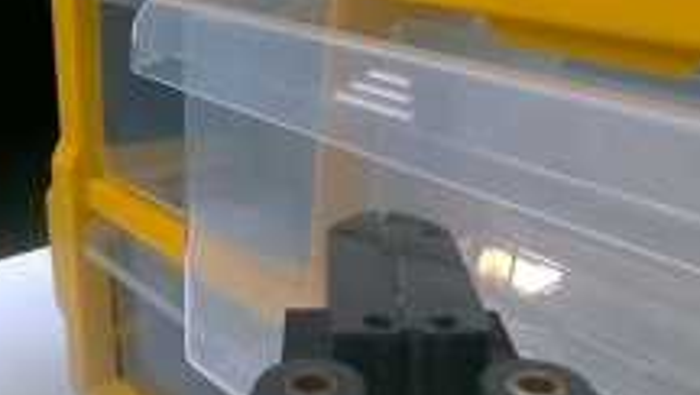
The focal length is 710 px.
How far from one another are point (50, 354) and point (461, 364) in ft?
1.065

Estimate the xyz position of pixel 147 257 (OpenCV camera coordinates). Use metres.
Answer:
(-0.072, 0.021, 0.247)

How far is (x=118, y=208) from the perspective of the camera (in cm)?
25.4

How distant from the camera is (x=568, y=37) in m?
0.132

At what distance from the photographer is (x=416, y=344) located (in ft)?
0.275

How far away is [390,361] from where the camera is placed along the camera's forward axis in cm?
8.5

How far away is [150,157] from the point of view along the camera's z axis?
247 millimetres

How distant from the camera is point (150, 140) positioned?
24.6 cm

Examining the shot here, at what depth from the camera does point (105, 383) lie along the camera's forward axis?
0.299 metres

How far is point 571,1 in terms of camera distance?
0.127 meters

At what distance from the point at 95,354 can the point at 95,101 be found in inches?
4.31

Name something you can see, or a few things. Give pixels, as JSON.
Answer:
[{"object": "clear drawer", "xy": [546, 231]}]

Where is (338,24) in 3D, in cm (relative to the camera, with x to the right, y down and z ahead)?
(-0.3, -3.9, 16.1)
